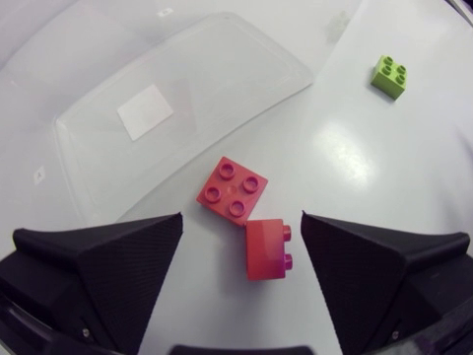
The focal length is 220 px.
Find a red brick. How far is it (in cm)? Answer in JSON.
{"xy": [268, 250], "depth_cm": 11.0}
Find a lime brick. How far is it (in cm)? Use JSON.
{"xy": [388, 76], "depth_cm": 16.2}
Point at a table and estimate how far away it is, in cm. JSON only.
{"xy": [408, 169], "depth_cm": 15.2}
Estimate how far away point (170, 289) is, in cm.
12.6
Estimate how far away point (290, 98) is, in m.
0.17
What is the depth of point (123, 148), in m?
0.16
